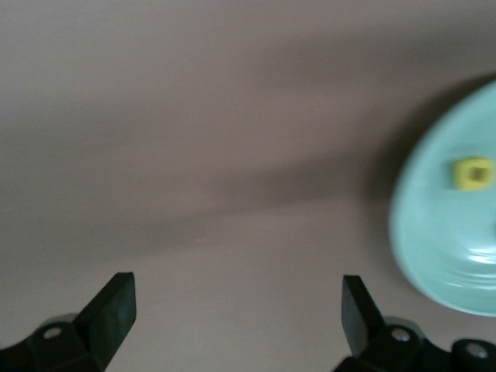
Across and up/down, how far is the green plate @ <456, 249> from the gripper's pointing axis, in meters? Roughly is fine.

right: 0.16 / down: 0.03

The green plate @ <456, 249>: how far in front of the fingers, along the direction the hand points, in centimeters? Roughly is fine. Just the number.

10

